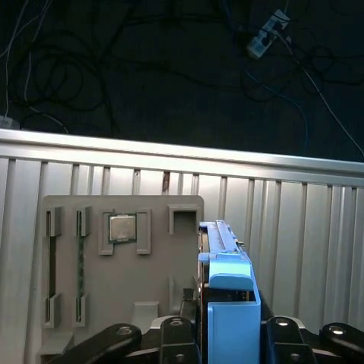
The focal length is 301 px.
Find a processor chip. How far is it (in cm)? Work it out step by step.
Pixel: (122, 226)
Edge pixels: (109, 228), (136, 228)
Apparent size = 136 - 109 = 27 px
Actual size: about 3.3 cm
Distance = focal length * actual size / apparent size = 301 * 3.3 / 27 = 36.8 cm
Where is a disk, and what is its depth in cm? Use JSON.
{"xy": [231, 302], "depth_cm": 11.8}
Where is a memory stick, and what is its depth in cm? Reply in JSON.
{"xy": [80, 262], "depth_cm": 38.3}
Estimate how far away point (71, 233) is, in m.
0.38
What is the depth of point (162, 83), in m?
1.25
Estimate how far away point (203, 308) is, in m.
0.12
